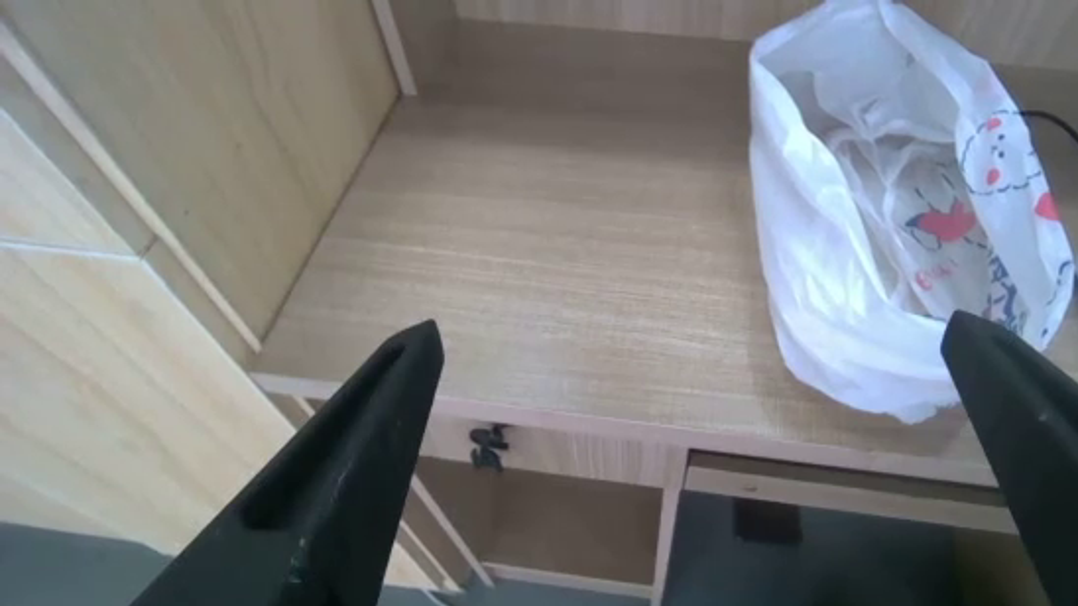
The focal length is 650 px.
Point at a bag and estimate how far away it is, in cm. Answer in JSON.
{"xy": [911, 233], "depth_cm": 52.0}
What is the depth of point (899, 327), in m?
0.366
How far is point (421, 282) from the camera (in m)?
0.489
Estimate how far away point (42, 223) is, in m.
0.345
